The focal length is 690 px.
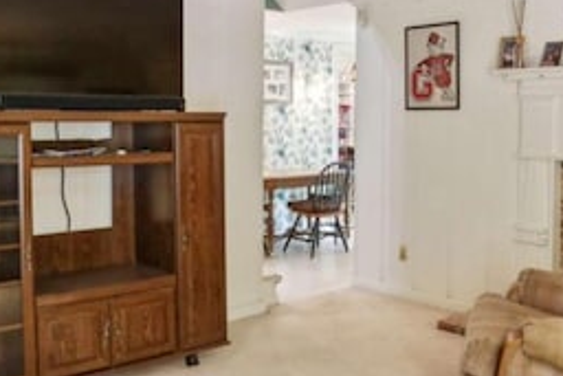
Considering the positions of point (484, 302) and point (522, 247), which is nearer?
point (484, 302)

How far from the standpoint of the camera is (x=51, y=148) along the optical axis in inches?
151

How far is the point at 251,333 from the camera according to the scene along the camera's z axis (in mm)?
4477

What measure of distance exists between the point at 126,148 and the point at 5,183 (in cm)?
82

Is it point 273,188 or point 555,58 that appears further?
point 273,188

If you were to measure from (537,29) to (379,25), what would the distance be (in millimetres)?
1349

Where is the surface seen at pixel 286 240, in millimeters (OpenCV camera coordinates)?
(76, 546, 7382)

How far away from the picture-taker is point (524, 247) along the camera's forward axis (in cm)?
440

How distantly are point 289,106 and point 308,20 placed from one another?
1475 mm

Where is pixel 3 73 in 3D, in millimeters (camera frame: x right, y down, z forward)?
(-1401, -589, 3539)

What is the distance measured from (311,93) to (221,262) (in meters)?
4.52

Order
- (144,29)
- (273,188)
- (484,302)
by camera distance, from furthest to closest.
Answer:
(273,188) → (144,29) → (484,302)

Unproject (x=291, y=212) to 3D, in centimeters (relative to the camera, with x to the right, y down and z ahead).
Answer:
(12, 24, 730)

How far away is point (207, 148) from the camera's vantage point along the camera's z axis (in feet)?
12.9

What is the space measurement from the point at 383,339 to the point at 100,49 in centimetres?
242

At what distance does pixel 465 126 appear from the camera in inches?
186

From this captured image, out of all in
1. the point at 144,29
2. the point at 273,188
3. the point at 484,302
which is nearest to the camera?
the point at 484,302

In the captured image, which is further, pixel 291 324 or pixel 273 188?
pixel 273 188

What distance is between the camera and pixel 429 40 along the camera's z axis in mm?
4897

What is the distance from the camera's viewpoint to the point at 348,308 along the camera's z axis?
5.00 m

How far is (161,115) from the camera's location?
374 centimetres

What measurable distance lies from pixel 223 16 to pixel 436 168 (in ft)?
6.11

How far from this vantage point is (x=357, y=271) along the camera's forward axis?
563cm
